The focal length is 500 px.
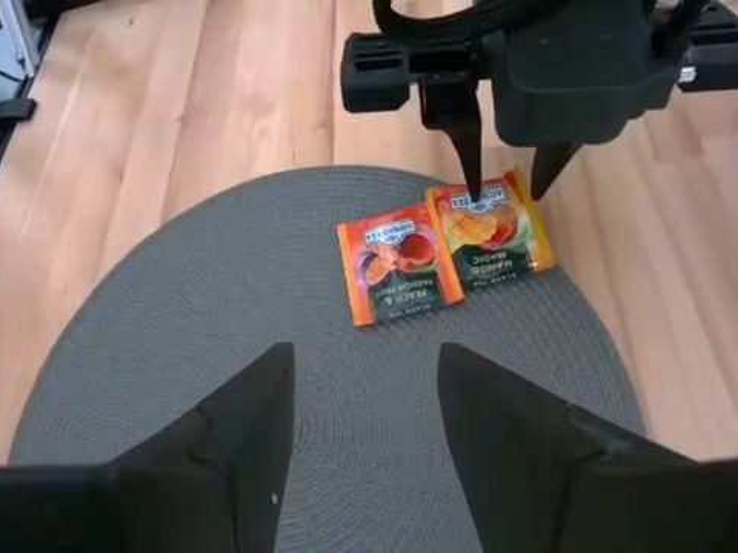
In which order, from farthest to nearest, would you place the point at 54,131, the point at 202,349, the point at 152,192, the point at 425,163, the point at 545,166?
the point at 54,131 > the point at 152,192 > the point at 425,163 > the point at 202,349 > the point at 545,166

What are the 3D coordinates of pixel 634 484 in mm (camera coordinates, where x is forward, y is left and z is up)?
(54, -28, -22)

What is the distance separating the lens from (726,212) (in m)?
0.295

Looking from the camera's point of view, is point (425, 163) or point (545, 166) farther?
point (425, 163)

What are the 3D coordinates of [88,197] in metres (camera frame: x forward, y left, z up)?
(0.401, 0.237, 0.067)

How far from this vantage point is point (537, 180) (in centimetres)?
29.8

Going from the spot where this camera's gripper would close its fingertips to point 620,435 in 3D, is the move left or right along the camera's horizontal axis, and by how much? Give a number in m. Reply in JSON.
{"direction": "right", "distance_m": 0.033}

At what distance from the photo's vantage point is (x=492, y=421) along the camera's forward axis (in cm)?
8.3

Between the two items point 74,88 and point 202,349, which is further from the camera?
point 74,88

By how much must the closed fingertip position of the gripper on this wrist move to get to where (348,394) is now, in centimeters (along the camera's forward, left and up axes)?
(17.4, 1.3, -4.8)

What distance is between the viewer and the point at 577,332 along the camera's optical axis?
10.92 inches

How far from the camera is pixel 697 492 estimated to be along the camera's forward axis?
4.6 centimetres

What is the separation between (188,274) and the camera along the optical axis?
0.342m

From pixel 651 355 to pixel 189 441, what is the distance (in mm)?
266

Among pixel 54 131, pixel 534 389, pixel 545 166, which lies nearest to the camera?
pixel 534 389

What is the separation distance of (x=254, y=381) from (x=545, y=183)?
25.5 centimetres

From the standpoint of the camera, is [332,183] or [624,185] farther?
[332,183]

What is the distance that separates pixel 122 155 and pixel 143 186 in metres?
0.049

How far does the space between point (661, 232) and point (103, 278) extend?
369 mm

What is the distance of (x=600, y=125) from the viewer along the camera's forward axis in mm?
198

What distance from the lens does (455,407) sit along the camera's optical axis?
0.323 feet

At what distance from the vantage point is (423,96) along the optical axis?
0.821 ft

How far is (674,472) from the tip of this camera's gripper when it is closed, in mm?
67

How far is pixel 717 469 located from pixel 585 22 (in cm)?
19.0

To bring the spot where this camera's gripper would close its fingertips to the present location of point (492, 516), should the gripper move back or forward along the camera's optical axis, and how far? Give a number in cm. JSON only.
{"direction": "back", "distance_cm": 2.6}

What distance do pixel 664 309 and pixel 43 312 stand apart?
0.409m

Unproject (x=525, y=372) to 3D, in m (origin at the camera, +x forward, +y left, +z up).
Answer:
(0.272, -0.082, -0.051)
